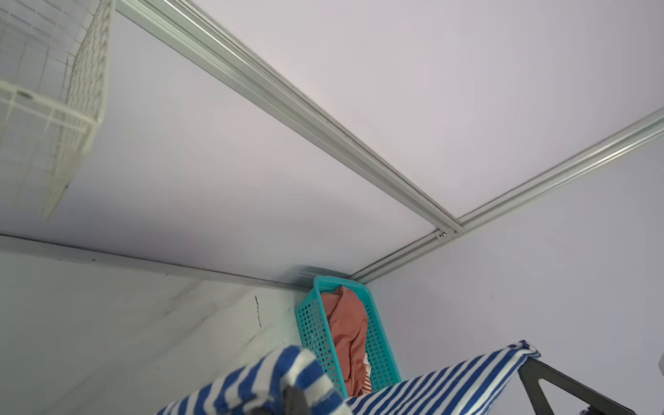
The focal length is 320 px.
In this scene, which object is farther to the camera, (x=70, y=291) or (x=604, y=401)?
(x=70, y=291)

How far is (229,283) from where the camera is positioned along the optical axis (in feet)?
2.162

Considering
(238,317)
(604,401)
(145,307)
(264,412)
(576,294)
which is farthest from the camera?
(576,294)

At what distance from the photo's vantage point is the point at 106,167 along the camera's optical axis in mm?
361

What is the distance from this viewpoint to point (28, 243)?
39.9cm

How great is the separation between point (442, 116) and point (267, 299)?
504mm

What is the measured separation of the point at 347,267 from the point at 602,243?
509 millimetres

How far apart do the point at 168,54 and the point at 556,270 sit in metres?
0.778

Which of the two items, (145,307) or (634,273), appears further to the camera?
(634,273)

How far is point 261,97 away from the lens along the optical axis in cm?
34.1

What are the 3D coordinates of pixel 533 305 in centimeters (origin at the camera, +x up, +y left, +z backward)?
(-19.2, -40.5, -72.7)

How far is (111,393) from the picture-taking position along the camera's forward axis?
1.281ft

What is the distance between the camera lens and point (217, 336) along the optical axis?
0.574m

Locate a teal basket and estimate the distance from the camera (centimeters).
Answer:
(316, 329), 72.7 centimeters

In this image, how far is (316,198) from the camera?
559 mm

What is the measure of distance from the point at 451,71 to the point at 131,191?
1.432 ft

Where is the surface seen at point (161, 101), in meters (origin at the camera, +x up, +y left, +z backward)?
(0.104, 0.180, -0.321)

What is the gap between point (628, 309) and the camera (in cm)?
65.1
